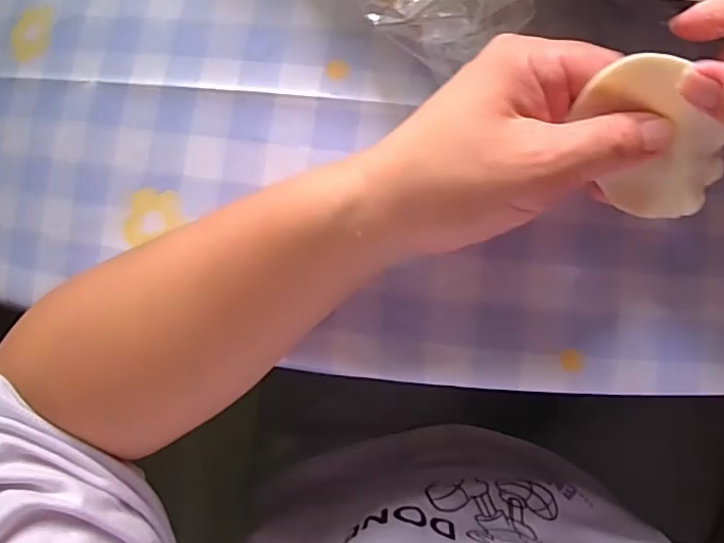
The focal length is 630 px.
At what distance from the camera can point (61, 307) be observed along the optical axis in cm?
24.2

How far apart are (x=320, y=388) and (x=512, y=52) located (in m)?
0.348

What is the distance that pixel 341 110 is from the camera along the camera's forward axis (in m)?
0.292

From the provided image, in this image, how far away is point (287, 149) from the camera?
296 millimetres

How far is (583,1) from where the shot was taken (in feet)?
0.847

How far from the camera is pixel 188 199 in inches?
11.97

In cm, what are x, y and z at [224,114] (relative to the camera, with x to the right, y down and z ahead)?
(-7.0, -7.5, 30.1)

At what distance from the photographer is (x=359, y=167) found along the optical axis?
0.742 ft

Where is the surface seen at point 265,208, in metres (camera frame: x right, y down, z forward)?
(-0.037, -0.023, 0.233)

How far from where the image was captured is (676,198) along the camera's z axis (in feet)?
0.723

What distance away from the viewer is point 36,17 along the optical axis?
32.4 cm

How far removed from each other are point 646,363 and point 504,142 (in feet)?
0.446

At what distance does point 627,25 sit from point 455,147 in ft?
0.437

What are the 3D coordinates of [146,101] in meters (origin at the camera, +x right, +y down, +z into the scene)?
(-0.116, -0.083, 0.308)

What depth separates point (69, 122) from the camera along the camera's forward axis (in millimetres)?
315
